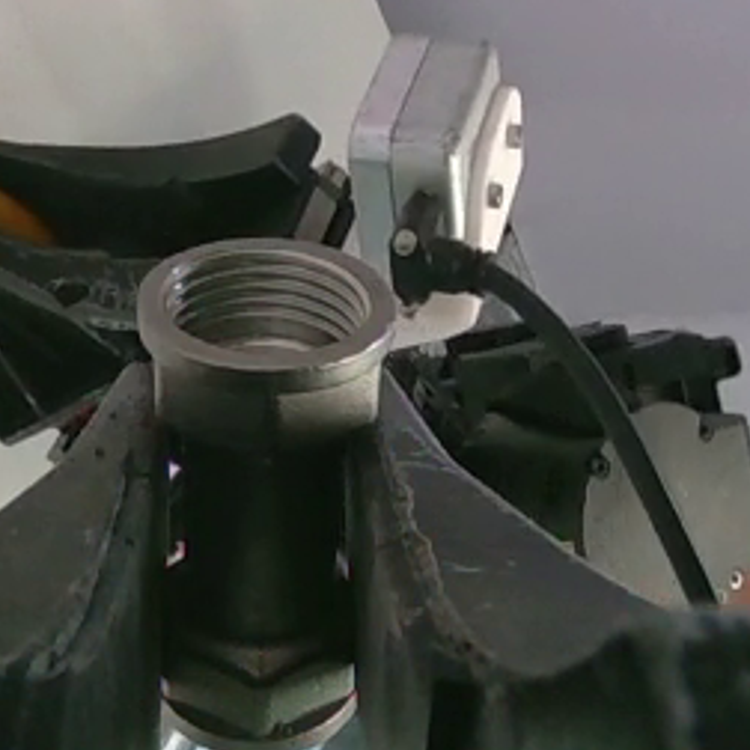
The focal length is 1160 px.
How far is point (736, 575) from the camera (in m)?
0.271
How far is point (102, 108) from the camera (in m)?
0.493
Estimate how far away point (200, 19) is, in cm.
57.3
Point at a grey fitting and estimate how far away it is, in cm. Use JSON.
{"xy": [302, 364], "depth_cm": 10.7}
